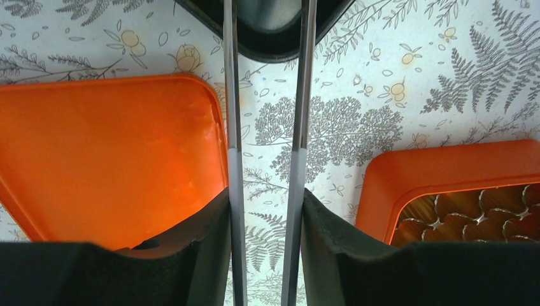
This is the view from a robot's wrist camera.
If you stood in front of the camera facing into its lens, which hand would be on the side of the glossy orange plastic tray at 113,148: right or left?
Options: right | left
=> right
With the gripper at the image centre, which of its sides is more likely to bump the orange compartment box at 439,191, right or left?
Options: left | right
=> right
